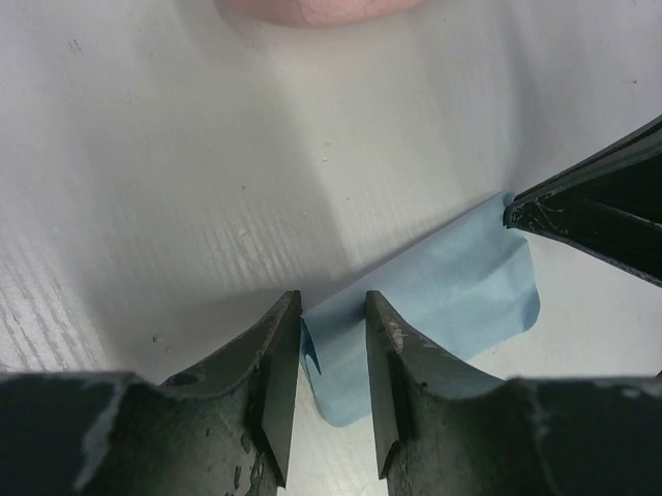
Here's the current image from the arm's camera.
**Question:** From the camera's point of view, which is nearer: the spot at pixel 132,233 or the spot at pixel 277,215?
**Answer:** the spot at pixel 132,233

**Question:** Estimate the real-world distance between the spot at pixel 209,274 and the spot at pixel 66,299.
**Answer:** 4.1 centimeters

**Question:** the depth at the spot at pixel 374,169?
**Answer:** 16.7 centimeters

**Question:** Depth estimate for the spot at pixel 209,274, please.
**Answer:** 13.6 centimeters

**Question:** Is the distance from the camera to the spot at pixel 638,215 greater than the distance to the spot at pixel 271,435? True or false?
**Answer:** true

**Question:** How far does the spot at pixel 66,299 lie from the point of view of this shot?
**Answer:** 11.7 centimeters

